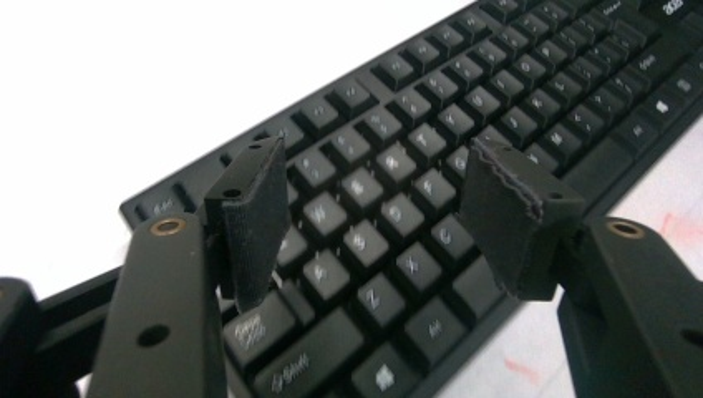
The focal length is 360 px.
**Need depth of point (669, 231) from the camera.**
6.6 in.

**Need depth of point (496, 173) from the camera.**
3.5 in.

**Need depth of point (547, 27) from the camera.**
7.7 in.

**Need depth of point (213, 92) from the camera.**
7.5 in.

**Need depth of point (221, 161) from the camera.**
6.0 in.

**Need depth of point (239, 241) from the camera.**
3.1 in.

